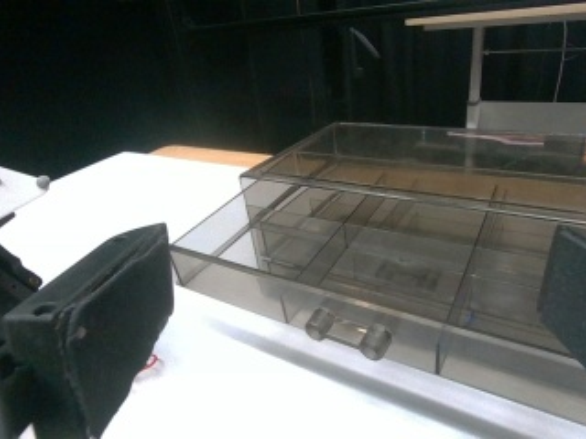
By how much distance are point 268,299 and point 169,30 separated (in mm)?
1509

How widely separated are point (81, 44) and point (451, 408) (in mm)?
1392

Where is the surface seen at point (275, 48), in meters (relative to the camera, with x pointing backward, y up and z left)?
(-1.537, 0.661, 0.065)

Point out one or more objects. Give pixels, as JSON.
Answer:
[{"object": "clear knob", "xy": [348, 331]}]

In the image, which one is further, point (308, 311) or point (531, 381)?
point (308, 311)

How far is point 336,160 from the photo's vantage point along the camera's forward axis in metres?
0.346

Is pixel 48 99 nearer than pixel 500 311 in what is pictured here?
No

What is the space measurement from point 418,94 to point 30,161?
5.480 feet

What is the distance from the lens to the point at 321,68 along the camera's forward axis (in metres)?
1.624

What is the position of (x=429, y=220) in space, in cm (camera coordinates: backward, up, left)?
(-21.0, 0.0, -7.3)

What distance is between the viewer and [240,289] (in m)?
0.197

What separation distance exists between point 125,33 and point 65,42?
22.0 centimetres

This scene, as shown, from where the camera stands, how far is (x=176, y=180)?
0.572 meters

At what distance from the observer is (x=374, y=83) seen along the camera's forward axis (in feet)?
6.100

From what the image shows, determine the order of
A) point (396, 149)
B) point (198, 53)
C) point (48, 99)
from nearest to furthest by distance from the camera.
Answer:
point (396, 149), point (48, 99), point (198, 53)

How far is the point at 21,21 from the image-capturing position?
1078mm

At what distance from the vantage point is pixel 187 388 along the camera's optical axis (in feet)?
0.821

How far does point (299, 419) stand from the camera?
0.219m
